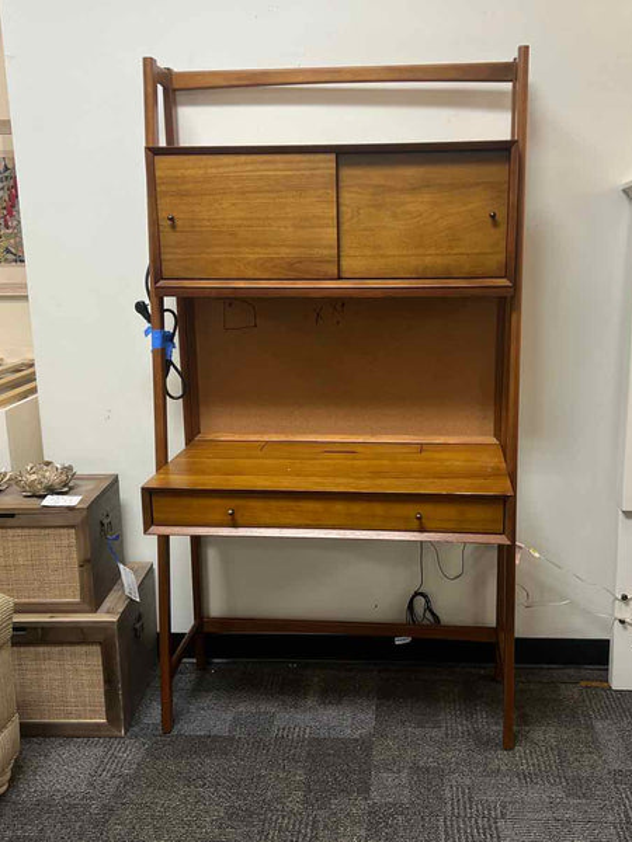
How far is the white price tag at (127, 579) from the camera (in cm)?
205.3
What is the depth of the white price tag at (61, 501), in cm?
200.4
